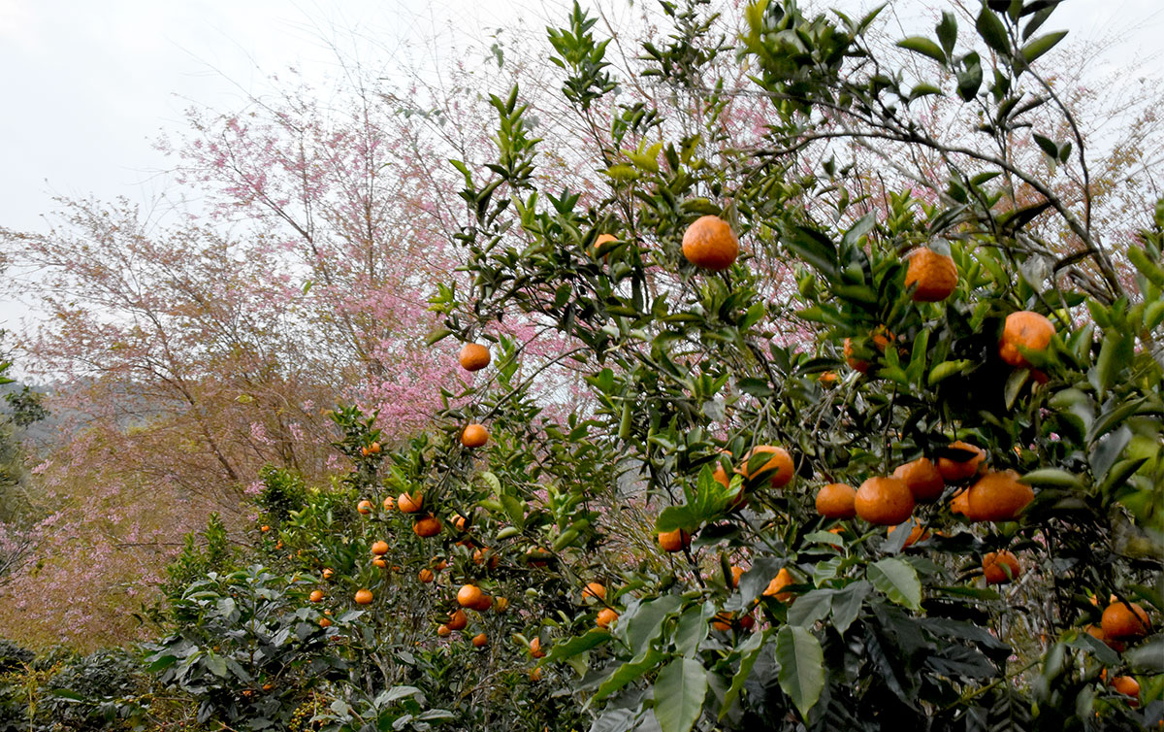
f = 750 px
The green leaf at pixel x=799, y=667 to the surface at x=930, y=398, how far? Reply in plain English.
The distance separating the green leaf at pixel x=799, y=667 and the surface at x=930, y=398 is roughly 32.3 centimeters.

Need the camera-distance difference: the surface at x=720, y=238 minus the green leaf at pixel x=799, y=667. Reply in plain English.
Subtracting the depth of the green leaf at pixel x=799, y=667 from that of the surface at x=720, y=238 gives 32.6 centimeters.

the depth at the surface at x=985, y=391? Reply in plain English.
Looking through the camera, the surface at x=985, y=391 is about 82.2 centimeters away.

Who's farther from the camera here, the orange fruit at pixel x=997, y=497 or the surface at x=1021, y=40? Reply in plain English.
Checking the orange fruit at pixel x=997, y=497 against the surface at x=1021, y=40, the farther from the camera turns out to be the surface at x=1021, y=40.

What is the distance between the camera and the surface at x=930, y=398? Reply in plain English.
The surface at x=930, y=398 sits 82.5 centimeters from the camera.

